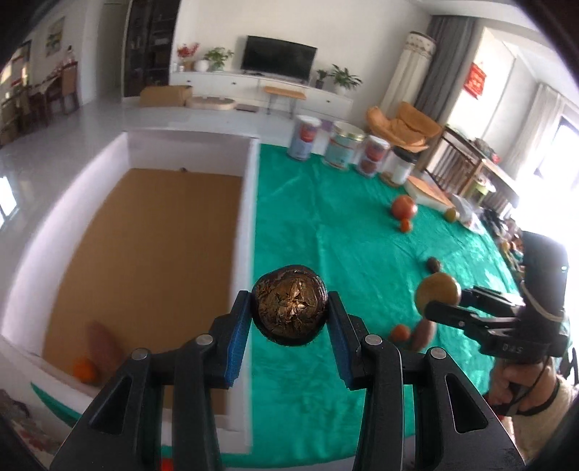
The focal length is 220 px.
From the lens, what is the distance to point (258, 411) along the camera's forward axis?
202 mm

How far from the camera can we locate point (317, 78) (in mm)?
2270

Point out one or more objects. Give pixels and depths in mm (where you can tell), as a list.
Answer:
- red apple (404, 207): 492 mm
- small orange fruit (405, 225): 476 mm
- dark fruit (433, 265): 417 mm
- brown cardboard floor (152, 254): 299 mm
- green cloth (333, 225): 445 mm
- white box (250, 232)

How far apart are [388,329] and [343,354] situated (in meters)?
0.295

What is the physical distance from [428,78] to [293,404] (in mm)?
3221

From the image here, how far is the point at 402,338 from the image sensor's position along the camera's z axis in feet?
0.919

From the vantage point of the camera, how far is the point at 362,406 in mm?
223

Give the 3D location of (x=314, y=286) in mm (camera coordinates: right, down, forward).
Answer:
(13, 23, 107)

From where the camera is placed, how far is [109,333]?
201mm

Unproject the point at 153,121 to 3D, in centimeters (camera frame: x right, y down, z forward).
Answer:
(-136.1, -121.3, 176.0)

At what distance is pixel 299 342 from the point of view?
0.101m

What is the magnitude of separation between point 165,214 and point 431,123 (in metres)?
2.659

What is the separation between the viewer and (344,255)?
1.307ft

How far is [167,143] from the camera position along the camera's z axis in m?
0.388

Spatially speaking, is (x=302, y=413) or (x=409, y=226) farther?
(x=409, y=226)

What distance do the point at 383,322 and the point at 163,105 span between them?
2.902 meters

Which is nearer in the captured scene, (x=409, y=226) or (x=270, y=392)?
(x=270, y=392)
